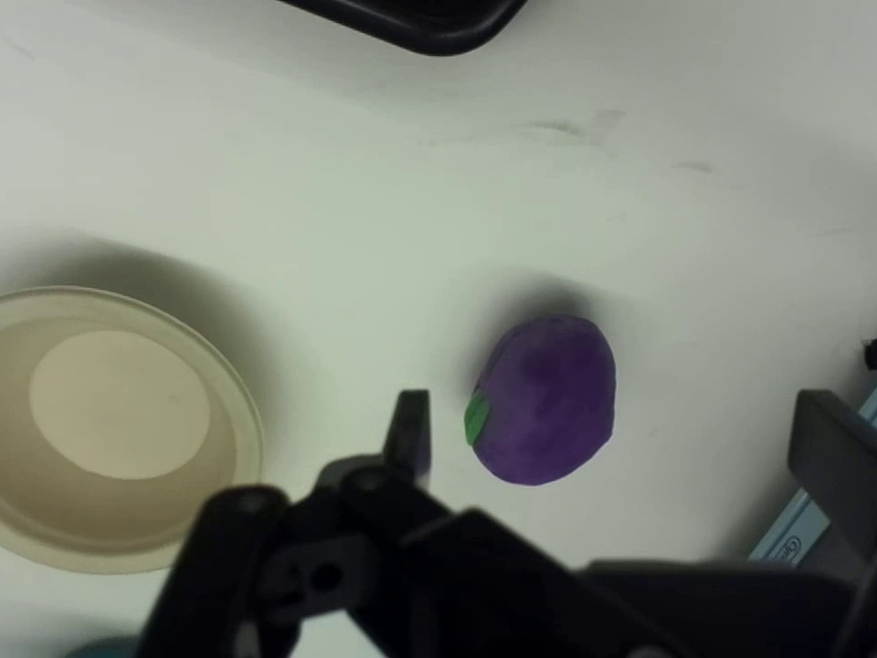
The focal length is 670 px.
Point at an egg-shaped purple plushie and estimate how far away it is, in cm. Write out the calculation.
Position in the image: (540, 414)
Opposite edges: (540, 318), (540, 483)
Size in pixels = 483 - 318 = 165 px
Physical size ≈ 7.8 cm
Distance = focal length * physical size / size in pixels = 670 * 7.8 / 165 = 31.7 cm
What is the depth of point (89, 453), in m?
0.356
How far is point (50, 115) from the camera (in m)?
0.289
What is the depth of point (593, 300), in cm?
34.3
